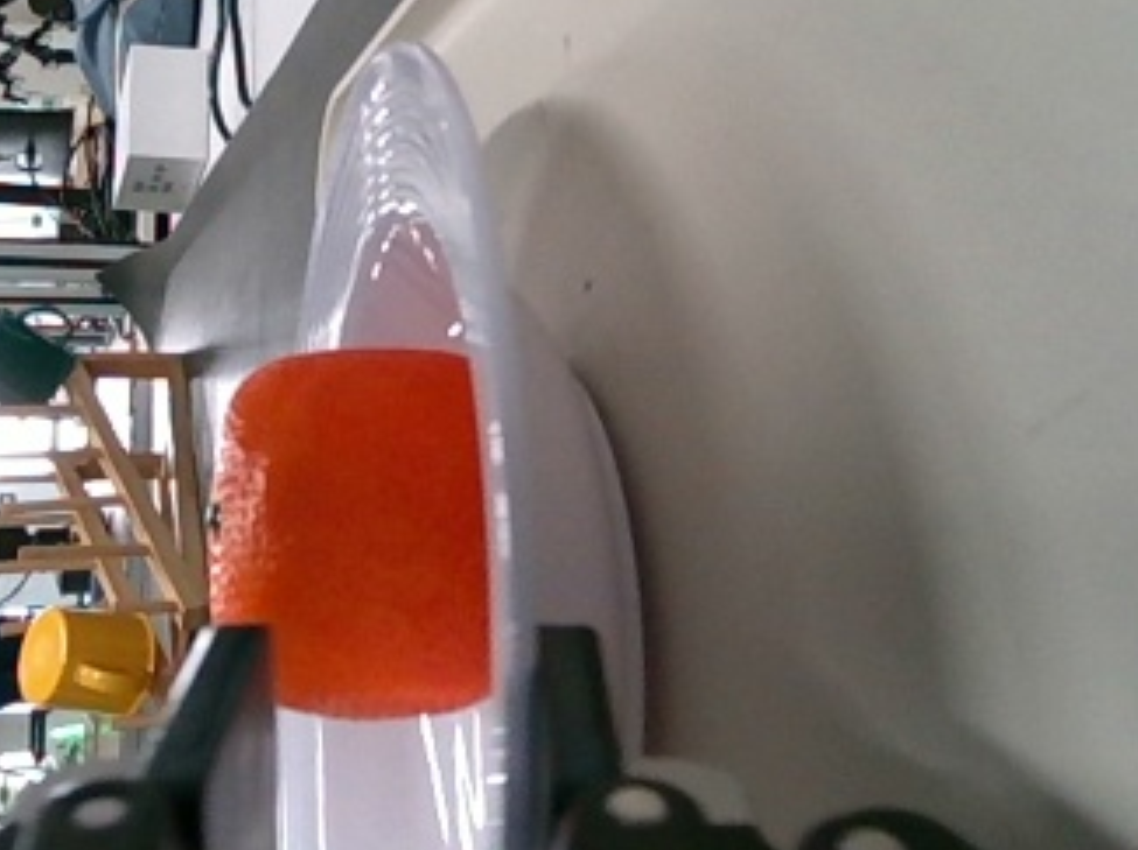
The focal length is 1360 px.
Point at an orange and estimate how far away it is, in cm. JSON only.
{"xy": [351, 498], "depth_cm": 20.9}
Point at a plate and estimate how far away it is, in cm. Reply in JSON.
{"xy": [404, 848], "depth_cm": 28.5}
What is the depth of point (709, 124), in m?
0.200
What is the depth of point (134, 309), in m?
1.454
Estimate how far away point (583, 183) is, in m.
0.249
